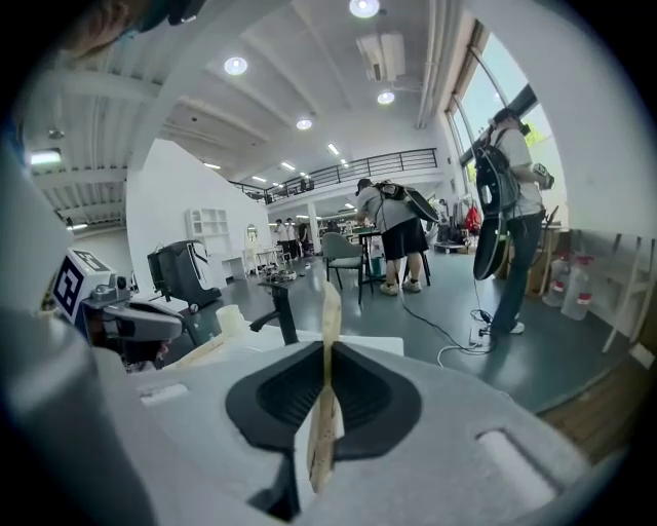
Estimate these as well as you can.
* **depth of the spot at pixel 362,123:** 493.4 cm
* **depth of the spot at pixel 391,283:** 173.7 cm
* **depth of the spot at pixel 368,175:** 549.5 cm
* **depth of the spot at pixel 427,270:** 180.4 cm
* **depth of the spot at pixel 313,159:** 642.7 cm
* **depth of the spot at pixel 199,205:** 285.2 cm
